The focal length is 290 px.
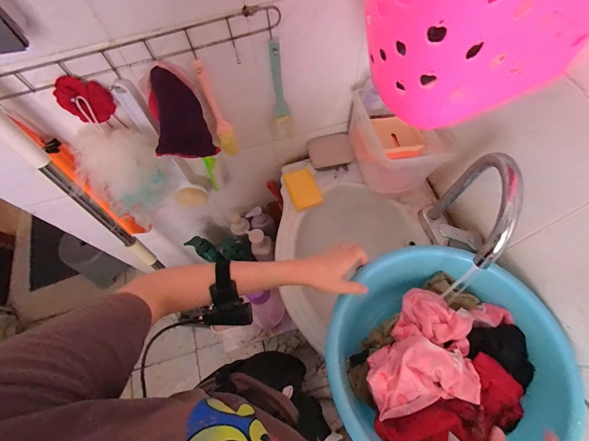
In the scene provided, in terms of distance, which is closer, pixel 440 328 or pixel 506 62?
pixel 506 62

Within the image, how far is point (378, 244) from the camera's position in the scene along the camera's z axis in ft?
2.471

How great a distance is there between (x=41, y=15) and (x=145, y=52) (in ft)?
0.392

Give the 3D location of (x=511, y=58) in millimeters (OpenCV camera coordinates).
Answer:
(205, -154, 278)

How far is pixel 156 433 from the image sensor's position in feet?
0.707

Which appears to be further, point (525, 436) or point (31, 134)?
point (31, 134)

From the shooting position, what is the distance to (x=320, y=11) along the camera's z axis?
47.4 cm

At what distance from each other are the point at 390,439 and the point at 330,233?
0.427 m

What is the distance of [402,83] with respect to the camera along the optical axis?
0.308 m

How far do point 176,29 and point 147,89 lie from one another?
111 mm

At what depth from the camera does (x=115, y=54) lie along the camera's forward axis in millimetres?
437

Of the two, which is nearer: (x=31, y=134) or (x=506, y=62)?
(x=506, y=62)

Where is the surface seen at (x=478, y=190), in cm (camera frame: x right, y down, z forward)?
(38.3, -6.3, 61.1)

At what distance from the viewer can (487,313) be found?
537 mm

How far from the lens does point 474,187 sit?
0.616 metres

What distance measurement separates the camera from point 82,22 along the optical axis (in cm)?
39.5

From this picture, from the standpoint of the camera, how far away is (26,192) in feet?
2.086

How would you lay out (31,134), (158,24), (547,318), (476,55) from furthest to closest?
1. (31,134)
2. (547,318)
3. (158,24)
4. (476,55)

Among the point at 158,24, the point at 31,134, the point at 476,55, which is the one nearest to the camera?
the point at 476,55

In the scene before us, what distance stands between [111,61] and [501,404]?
803 millimetres

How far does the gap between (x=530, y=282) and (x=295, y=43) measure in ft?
1.896

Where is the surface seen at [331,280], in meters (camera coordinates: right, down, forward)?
(0.058, 0.093, 0.457)

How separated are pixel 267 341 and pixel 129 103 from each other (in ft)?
3.851
